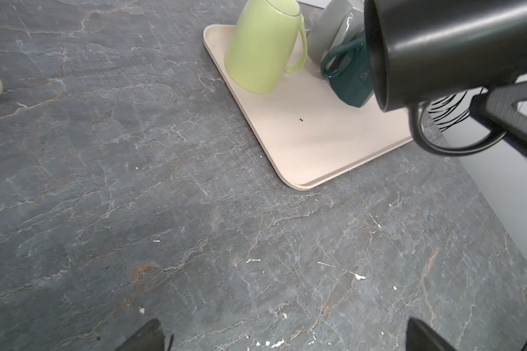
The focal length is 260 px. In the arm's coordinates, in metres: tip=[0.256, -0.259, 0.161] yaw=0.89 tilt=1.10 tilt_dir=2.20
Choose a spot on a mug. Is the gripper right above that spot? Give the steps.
Mug: pixel (467, 19)
Where the gripper would land: (199, 344)
Offset right in the image ~ 0.078 m
Offset up in the image ~ 0.143 m
Image right, in the arm's axes = (cos(yaw), sin(yaw)) = (cos(0.89), sin(0.89)) = (0.629, 0.777)
Image up, in the arm's axes = (-sin(yaw), cos(yaw)) = (-0.777, 0.629)
Move = offset right * image right + offset up * image up = 0.078 * (0.629, 0.777) + 0.143 * (-0.777, 0.629) = (-0.062, 0.151) m
Goal = tip + move = (0.256, -0.259) + (-0.062, 0.151) = (0.194, -0.108) m
Length of the move = sqrt((-0.062)**2 + 0.151**2) = 0.163 m
Lined up (within 0.02 m)? 0.163 >= 0.02, so no
